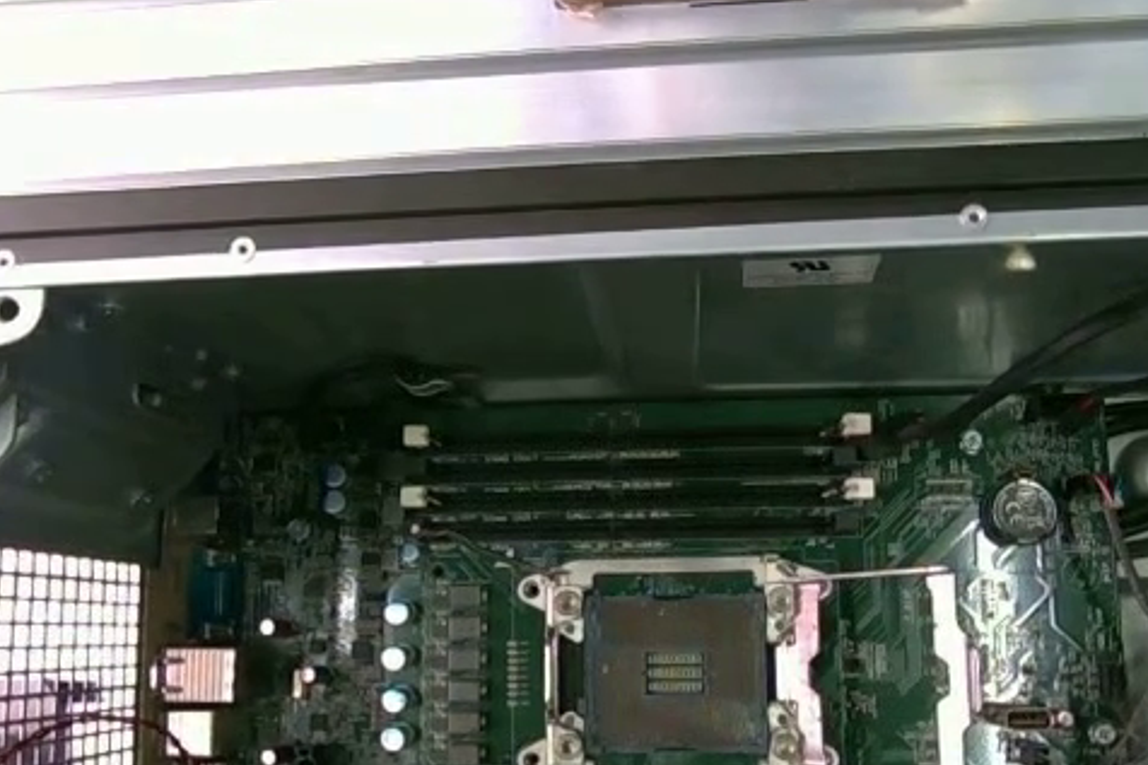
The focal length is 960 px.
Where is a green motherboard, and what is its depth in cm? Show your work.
Position in the image: (502, 621)
Opposite edges: (247, 737), (1113, 737)
Apparent size = 1113 − 247 = 866 px
Real size ≈ 28.3 cm
Depth = focal length × real size / apparent size = 960 × 28.3 / 866 = 31.4 cm
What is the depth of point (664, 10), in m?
0.367
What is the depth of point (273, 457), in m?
0.336
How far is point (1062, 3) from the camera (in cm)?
35.4
